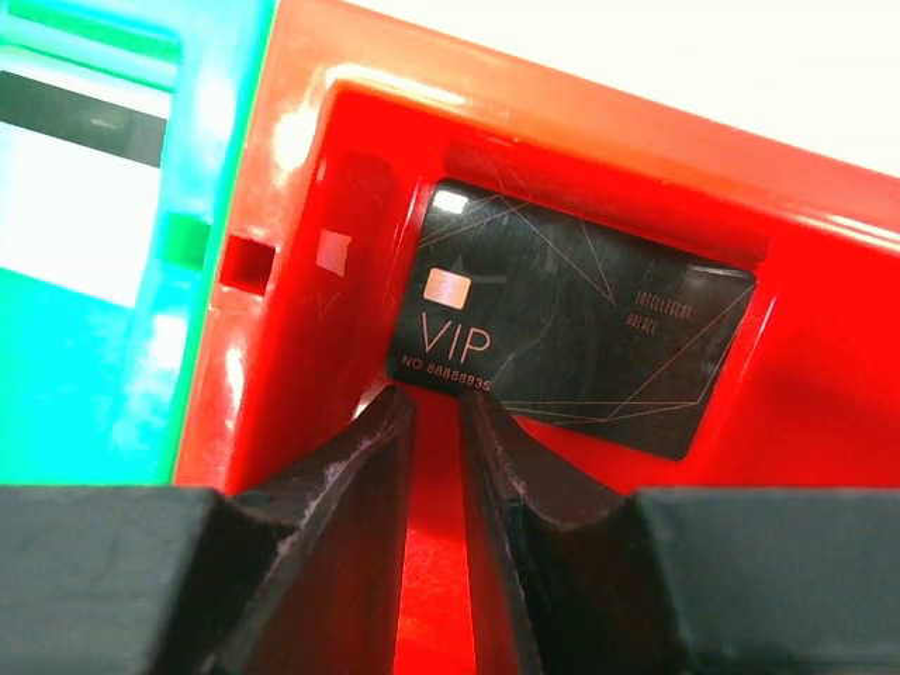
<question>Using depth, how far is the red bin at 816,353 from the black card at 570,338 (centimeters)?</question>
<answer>Approximately 6 cm.</answer>
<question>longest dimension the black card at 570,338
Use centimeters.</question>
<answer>Approximately 9 cm.</answer>
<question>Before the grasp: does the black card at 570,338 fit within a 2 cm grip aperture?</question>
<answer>Nope.</answer>
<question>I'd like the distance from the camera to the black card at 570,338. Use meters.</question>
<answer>Approximately 0.14 m.</answer>
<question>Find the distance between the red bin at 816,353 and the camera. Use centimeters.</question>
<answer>Approximately 13 cm.</answer>
